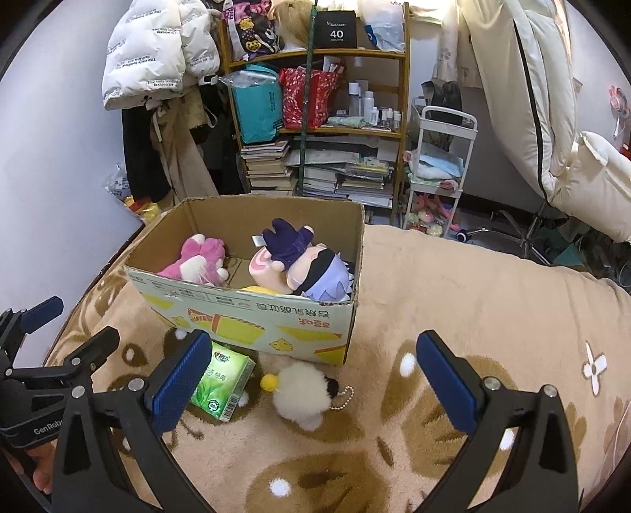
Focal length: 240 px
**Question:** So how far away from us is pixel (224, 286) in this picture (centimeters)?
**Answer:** 31.3 cm from the camera.

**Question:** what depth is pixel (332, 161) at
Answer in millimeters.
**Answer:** I'd say 932 mm.

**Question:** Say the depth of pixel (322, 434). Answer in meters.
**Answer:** I'd say 0.193 m.

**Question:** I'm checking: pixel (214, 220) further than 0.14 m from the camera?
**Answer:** yep

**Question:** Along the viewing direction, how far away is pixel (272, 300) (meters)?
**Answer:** Its depth is about 0.171 m.

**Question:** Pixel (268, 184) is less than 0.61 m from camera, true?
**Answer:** nope

